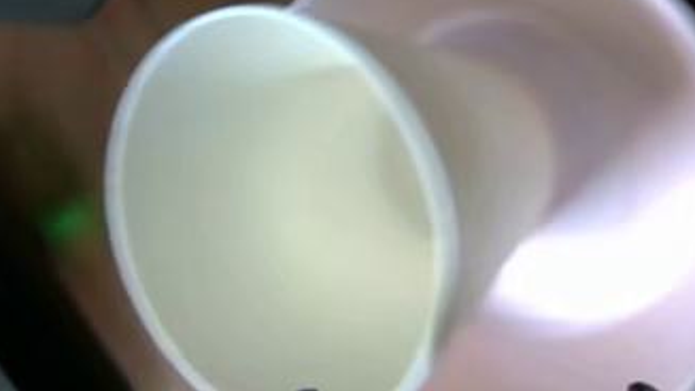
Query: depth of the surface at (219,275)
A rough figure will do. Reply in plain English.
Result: The depth is 15 cm.
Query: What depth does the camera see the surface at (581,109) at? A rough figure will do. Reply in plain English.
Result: The surface at (581,109) sits about 17 cm away.
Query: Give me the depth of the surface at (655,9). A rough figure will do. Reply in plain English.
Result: Roughly 13 cm from the viewpoint.
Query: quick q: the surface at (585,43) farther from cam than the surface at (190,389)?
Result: no
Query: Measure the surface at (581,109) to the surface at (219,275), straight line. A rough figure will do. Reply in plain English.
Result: Straight line: 10 cm.
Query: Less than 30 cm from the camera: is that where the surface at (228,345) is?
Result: yes
